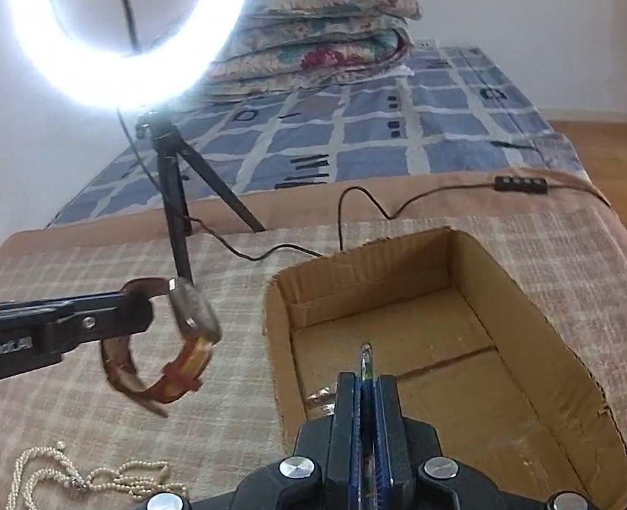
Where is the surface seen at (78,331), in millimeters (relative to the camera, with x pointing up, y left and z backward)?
(-24, 79, -124)

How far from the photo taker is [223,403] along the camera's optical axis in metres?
0.32

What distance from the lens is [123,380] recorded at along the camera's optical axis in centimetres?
16.8

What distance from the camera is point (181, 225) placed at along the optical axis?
43.9 cm

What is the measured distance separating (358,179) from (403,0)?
1.980ft

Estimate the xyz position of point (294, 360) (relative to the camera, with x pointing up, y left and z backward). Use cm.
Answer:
(-8.6, 1.7, -34.0)

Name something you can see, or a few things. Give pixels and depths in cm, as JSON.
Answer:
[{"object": "box", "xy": [560, 346], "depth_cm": 22.5}, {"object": "watch", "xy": [190, 325], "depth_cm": 16.0}]

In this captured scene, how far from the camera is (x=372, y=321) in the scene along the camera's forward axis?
1.166ft

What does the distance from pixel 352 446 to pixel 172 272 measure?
1.440 feet

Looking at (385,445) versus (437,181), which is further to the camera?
(437,181)

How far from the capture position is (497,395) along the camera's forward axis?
0.27m

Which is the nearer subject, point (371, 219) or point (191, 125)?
point (371, 219)

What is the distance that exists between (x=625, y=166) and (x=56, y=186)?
162.9cm

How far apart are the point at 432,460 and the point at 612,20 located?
70.30 inches

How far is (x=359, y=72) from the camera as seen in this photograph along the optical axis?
1054mm

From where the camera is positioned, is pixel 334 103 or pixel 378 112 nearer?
pixel 378 112

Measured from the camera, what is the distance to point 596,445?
188 millimetres

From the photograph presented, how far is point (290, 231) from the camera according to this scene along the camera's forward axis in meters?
0.50
